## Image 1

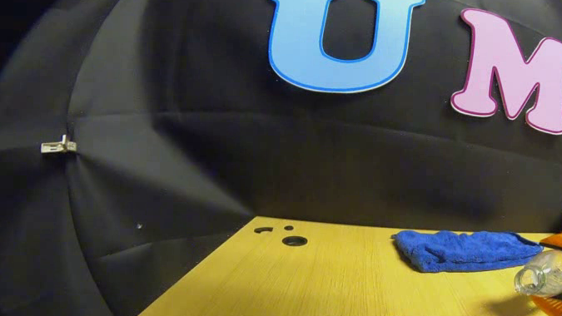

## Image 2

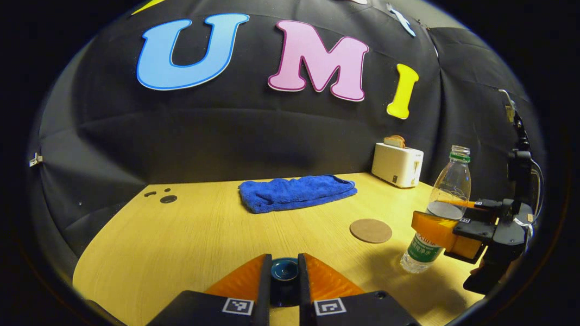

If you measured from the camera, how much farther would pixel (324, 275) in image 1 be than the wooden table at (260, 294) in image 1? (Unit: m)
0.055
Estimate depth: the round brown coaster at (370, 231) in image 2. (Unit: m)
0.322
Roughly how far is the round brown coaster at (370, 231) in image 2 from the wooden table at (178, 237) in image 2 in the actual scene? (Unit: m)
0.410
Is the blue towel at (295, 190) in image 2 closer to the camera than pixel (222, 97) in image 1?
Yes
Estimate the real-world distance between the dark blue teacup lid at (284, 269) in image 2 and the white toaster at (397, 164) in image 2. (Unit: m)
0.662
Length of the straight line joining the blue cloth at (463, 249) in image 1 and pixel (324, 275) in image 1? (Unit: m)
0.297
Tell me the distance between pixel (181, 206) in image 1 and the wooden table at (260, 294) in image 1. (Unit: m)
0.407
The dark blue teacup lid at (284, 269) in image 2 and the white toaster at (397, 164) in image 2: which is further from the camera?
white toaster
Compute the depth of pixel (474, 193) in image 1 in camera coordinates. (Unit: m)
0.508
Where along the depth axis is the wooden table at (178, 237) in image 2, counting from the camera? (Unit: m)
0.259
